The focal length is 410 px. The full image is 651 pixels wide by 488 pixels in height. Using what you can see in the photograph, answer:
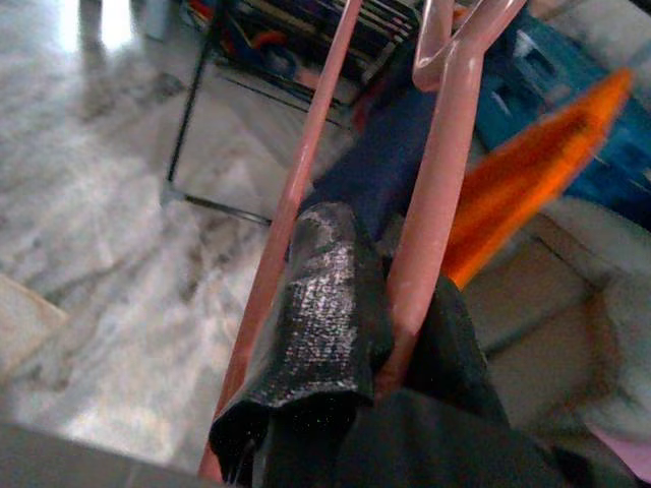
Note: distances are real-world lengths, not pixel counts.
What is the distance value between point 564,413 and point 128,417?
2.198ft

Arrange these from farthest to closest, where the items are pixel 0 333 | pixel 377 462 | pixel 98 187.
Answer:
pixel 98 187
pixel 0 333
pixel 377 462

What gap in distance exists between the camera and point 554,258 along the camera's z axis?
691 mm

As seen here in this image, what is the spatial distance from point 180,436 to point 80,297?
314mm

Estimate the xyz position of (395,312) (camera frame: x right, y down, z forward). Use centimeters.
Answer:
(1.1, 1.2, 6.6)

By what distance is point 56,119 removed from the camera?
3.252ft

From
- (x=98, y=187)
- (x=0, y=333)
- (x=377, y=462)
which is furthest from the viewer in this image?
(x=98, y=187)

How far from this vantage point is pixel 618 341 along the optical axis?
0.56 metres

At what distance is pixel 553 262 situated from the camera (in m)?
0.69

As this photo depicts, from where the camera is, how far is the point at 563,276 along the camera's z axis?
26.39 inches

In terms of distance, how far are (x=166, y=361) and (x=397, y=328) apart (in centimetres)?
76.7

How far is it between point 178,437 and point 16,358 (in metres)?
0.28

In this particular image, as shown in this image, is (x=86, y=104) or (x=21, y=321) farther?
(x=86, y=104)

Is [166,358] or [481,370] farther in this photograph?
[166,358]

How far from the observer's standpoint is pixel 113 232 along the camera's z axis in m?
0.86

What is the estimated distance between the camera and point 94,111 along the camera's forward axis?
3.480ft

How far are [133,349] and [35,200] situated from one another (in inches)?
15.22

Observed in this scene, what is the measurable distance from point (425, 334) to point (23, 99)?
4.052ft

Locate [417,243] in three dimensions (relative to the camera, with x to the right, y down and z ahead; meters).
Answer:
(0.016, 0.001, 0.069)

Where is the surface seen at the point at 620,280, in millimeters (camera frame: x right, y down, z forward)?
(426, 60, 586)

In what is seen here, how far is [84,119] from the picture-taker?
3.375 ft

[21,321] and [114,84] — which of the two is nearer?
[21,321]

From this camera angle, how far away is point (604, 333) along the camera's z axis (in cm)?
58.0
